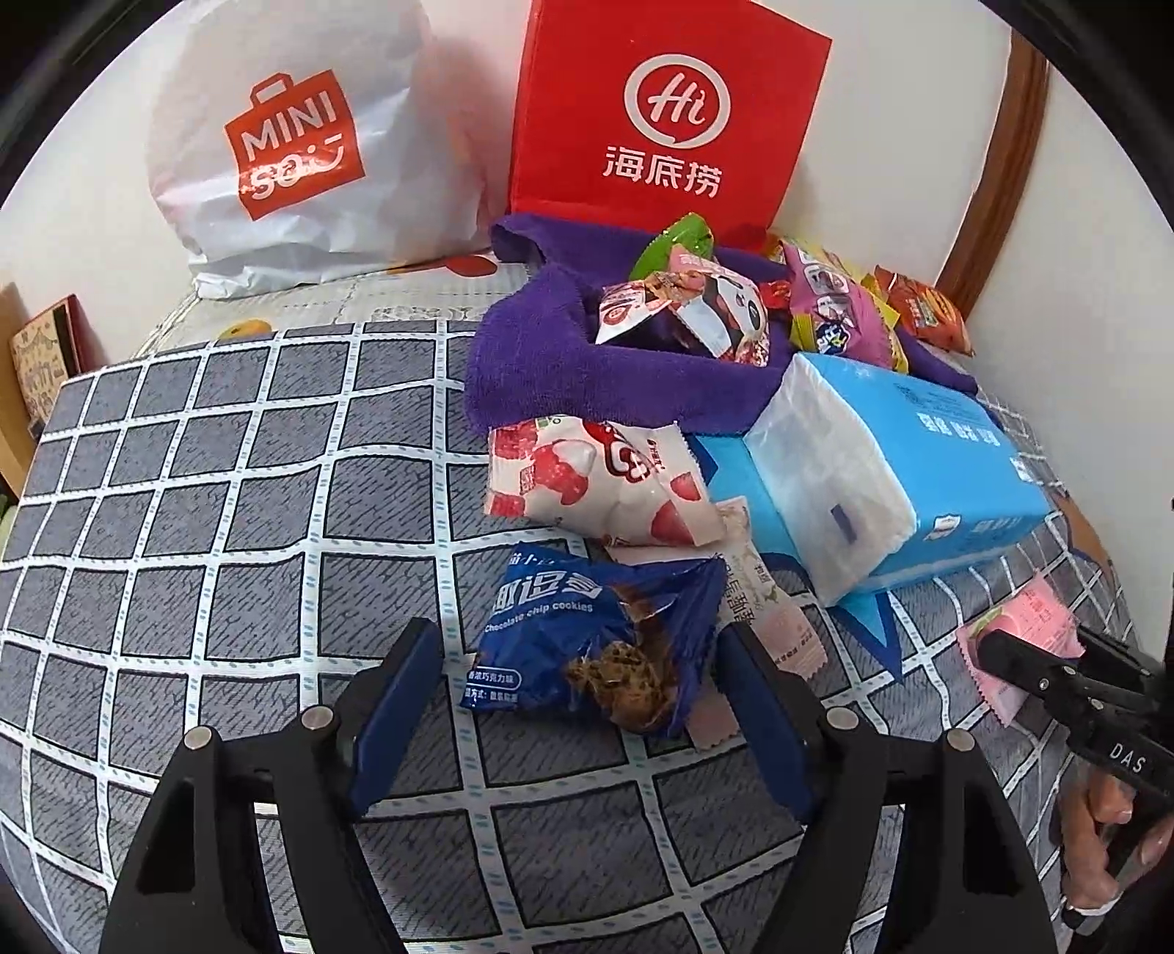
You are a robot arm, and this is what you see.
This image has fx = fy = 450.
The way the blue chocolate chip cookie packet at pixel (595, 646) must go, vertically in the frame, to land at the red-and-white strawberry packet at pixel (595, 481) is up.
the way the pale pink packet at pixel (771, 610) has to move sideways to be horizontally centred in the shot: left.
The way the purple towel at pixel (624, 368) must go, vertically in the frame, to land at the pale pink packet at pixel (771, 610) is down.
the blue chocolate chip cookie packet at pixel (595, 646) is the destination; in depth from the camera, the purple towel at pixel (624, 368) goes closer
